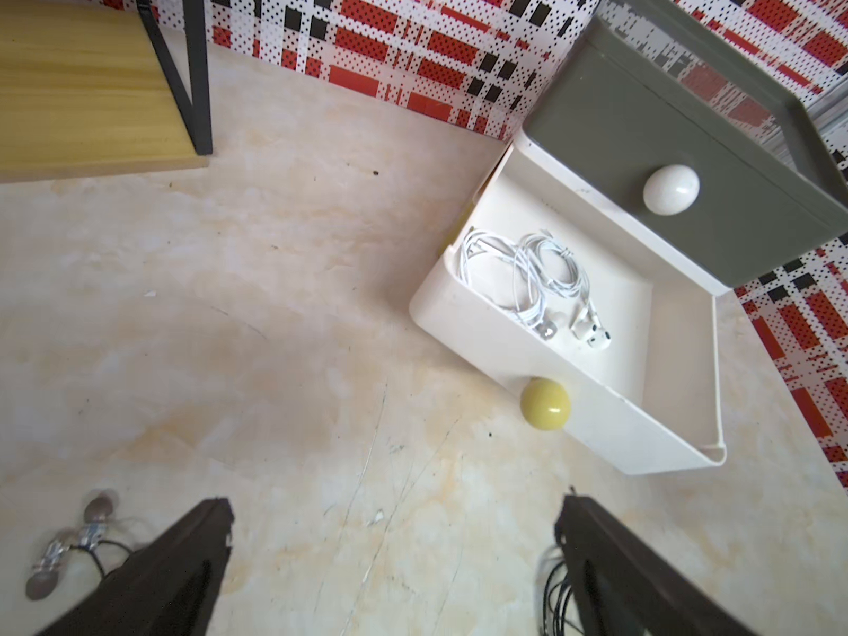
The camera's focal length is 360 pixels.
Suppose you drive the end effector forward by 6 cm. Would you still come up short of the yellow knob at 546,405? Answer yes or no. yes
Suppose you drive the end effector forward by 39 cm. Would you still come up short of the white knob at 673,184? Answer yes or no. no
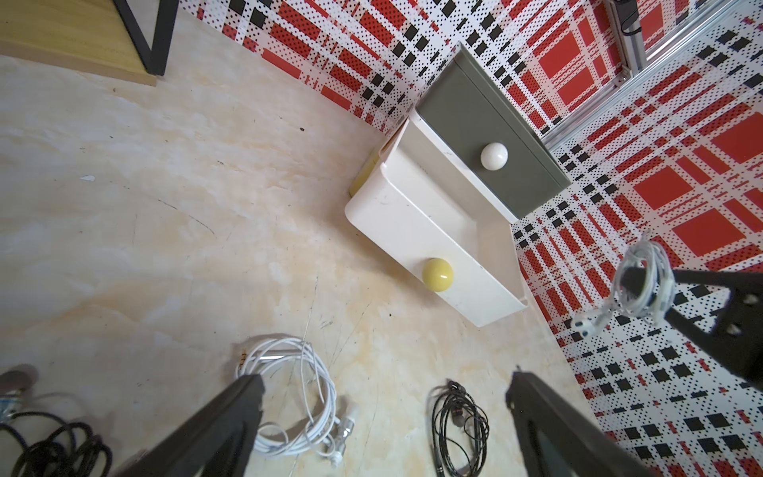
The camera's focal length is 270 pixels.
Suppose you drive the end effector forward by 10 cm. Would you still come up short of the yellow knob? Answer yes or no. yes
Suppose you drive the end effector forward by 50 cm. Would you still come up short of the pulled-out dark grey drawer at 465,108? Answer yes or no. no
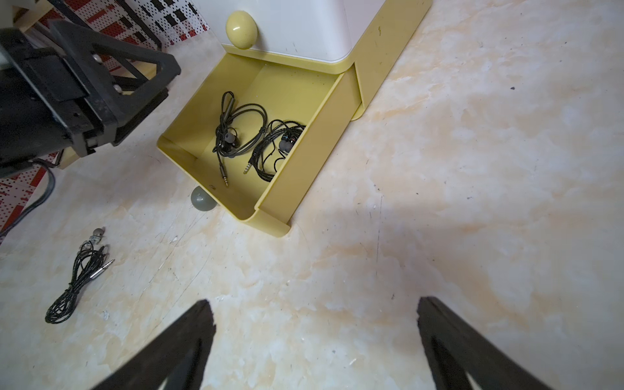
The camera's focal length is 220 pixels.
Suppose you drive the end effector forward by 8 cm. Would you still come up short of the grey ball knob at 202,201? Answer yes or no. yes
